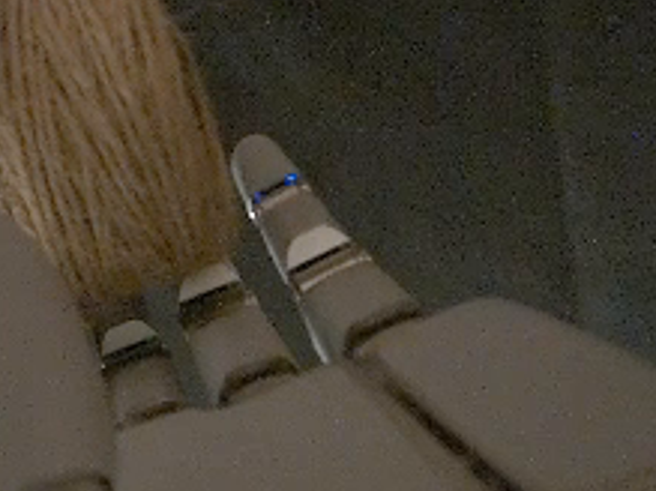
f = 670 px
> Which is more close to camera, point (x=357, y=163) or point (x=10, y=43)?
point (x=10, y=43)
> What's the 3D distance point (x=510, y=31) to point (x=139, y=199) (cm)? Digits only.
31.1
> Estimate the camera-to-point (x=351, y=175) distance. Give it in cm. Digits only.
45.1
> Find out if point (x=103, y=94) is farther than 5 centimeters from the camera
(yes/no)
Yes.
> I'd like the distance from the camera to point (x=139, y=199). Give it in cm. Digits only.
11.6
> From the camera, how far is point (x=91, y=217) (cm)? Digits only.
11.2
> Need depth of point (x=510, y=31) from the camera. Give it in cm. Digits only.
39.1
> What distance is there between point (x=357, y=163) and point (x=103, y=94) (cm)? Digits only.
34.0
